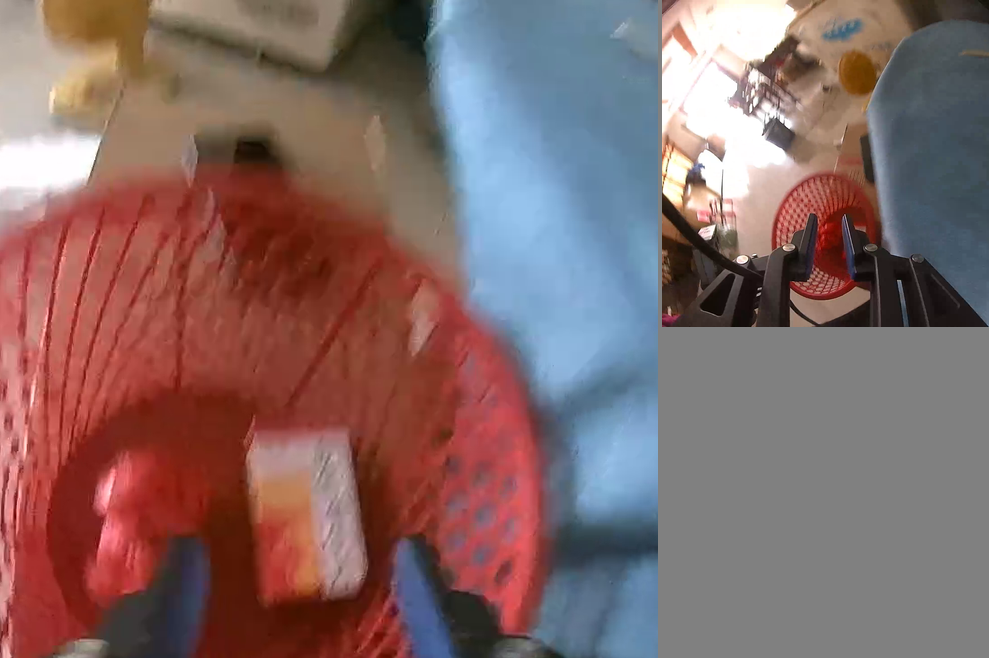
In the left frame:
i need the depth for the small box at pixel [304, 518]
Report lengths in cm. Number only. 25.2
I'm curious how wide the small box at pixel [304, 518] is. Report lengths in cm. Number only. 5.1
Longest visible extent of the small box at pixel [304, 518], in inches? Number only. 3.2
